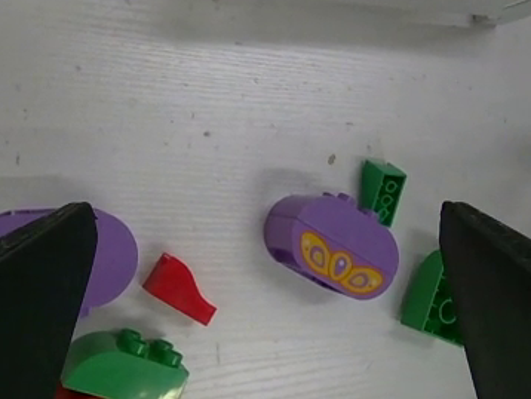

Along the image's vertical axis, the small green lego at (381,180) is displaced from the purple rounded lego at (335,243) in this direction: up.
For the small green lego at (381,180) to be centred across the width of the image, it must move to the left.
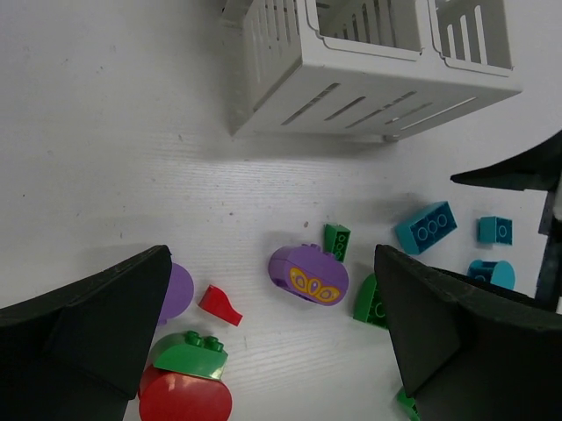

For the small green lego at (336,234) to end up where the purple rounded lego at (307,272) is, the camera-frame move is 1.1 inches left, 1.1 inches down and 1.2 inches back.
